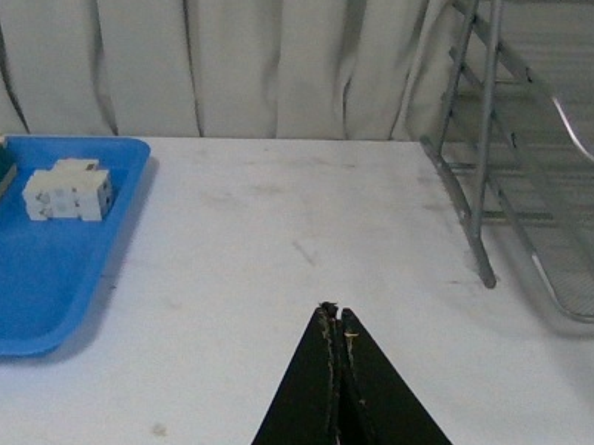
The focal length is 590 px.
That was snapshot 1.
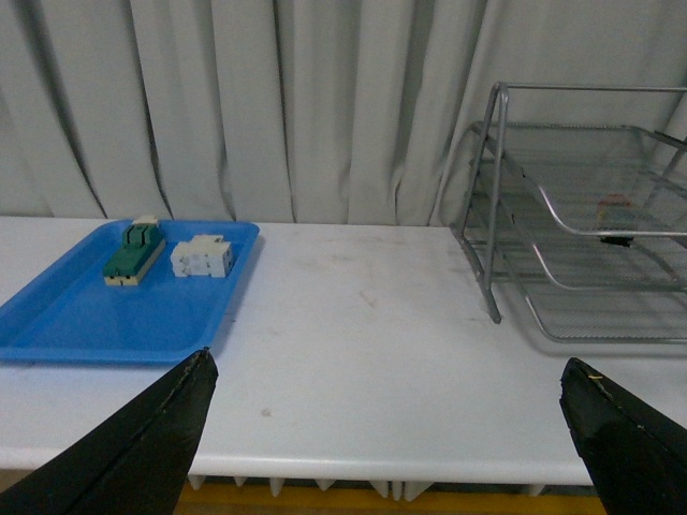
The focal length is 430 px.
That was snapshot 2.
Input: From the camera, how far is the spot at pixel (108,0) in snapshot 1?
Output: It's roughly 60.9cm from the lens.
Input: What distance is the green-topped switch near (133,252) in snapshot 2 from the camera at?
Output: Depth: 61.5cm.
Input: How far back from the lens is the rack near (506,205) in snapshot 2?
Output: About 53.7cm.
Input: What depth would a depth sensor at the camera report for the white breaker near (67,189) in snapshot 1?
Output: Somewhere near 56.7cm.
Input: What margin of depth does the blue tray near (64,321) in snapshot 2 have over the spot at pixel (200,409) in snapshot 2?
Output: It's 43.7cm deeper.
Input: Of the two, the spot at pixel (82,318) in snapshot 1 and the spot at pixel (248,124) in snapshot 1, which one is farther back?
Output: The farther one is the spot at pixel (248,124) in snapshot 1.
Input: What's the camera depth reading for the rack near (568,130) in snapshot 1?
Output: That's 39.9cm.
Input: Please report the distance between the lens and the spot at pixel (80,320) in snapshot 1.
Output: Looks like 43.6cm.
